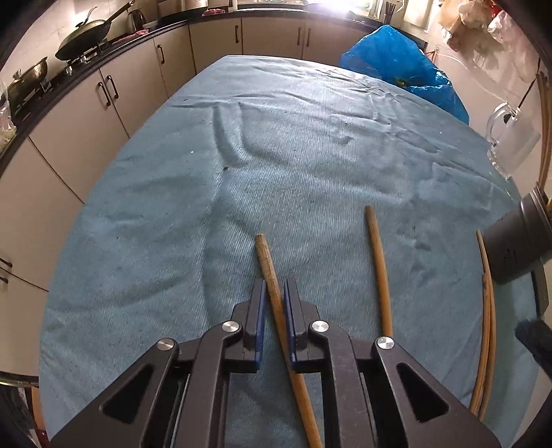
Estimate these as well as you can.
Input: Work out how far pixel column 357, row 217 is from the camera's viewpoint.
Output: approximately 156 millimeters
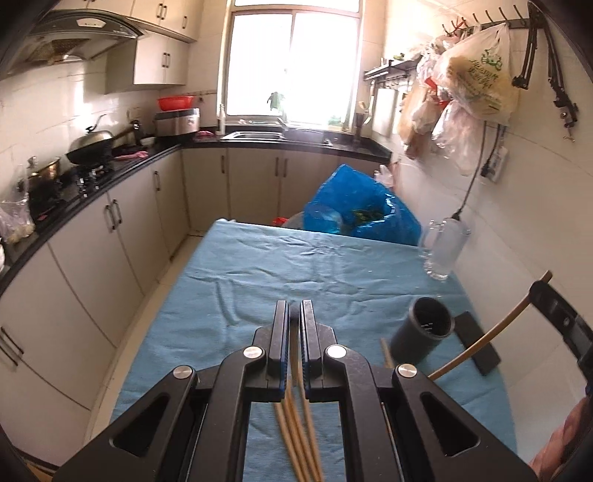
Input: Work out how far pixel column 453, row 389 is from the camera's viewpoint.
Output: approximately 273 millimeters
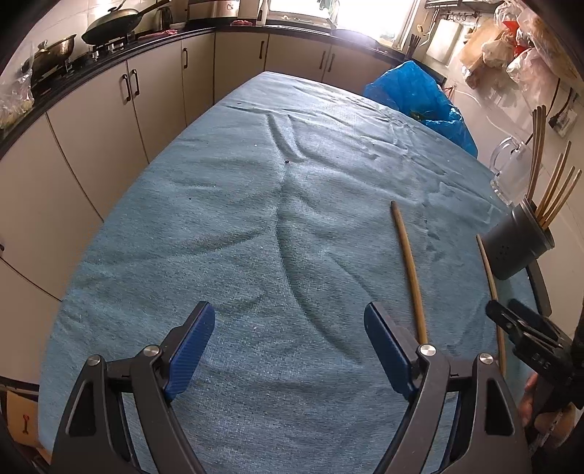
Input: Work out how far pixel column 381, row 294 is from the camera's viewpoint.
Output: approximately 166 millimeters
